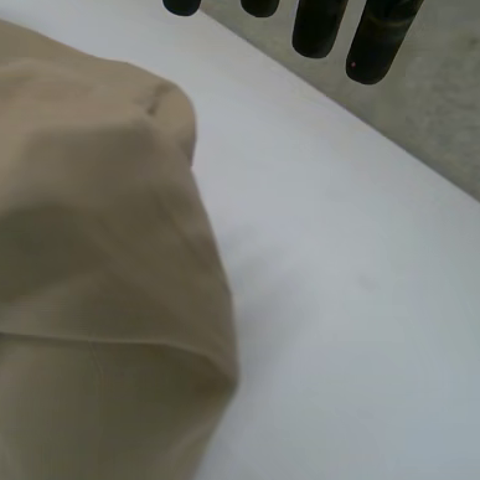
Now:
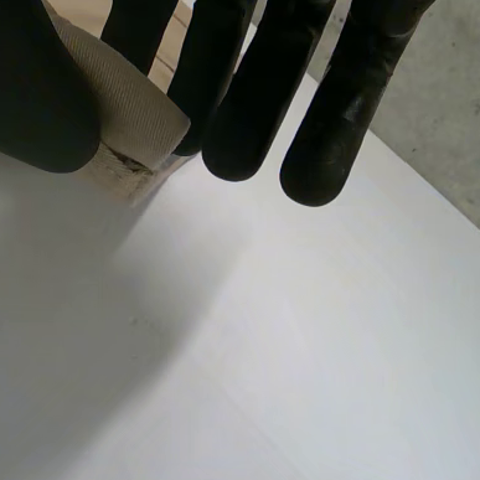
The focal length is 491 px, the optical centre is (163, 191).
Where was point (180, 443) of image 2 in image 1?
out of view
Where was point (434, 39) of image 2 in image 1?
out of view
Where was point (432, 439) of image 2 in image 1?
out of view
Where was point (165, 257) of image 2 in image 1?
out of view
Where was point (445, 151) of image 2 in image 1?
out of view
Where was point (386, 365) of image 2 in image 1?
out of view
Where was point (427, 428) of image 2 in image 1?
out of view
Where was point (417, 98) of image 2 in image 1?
out of view
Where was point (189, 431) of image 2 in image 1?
out of view
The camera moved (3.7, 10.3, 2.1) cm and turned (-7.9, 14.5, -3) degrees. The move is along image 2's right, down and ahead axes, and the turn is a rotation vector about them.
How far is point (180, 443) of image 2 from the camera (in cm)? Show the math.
Same point in image 1: out of view, so can't triangulate
Estimated depth ~ 17.8 cm
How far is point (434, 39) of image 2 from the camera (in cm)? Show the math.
Same point in image 1: out of view, so can't triangulate
Estimated depth ~ 58.8 cm
